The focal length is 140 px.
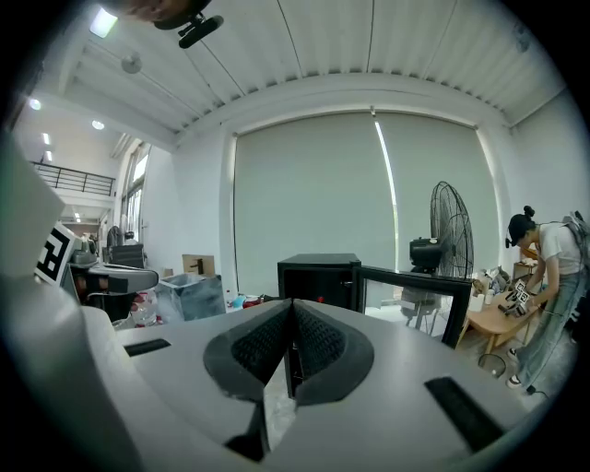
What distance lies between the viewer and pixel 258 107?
1.29m

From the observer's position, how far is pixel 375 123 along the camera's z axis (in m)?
1.18

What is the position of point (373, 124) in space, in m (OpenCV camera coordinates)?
(0.862, -1.191, 1.187)

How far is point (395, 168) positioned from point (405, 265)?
3.207 ft

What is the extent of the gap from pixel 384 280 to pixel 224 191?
65.47 inches

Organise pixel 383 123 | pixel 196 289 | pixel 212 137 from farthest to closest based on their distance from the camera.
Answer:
pixel 212 137 → pixel 383 123 → pixel 196 289

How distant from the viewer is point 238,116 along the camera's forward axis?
1371mm

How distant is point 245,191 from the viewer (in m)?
1.54

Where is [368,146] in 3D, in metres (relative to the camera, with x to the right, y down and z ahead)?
(0.753, -0.899, 1.211)

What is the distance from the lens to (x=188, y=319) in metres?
0.88

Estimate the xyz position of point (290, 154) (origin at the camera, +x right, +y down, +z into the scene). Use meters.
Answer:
(-0.052, -0.857, 1.405)

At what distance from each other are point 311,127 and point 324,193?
2.654 feet

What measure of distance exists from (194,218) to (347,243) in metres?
1.73

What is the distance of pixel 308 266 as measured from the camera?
62.3 centimetres

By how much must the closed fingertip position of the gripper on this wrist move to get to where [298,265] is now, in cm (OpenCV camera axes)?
(1.9, 9.8, 53.3)

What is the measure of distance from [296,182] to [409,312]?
135.6 cm

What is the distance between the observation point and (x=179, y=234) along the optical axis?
1.54m

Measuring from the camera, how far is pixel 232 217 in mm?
1573

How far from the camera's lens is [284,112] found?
1.33m

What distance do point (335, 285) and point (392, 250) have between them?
854mm

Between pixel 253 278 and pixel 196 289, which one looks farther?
pixel 253 278

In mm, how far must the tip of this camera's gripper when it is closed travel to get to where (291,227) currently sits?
1301

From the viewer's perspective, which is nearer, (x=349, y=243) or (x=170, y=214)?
(x=349, y=243)

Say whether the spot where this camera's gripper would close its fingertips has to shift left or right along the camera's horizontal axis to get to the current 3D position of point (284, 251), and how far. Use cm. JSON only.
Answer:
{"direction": "left", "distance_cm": 10.8}

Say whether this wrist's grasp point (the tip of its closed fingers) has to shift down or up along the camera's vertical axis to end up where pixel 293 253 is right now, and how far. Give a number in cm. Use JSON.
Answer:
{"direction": "down", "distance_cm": 16.2}

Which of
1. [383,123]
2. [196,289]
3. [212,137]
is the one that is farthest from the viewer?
[212,137]
